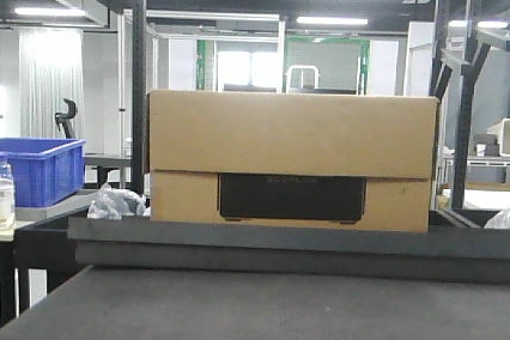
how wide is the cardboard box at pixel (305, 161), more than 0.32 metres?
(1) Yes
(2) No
(2) No
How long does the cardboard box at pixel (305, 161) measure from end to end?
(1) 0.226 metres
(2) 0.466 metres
(2) 0.466 metres
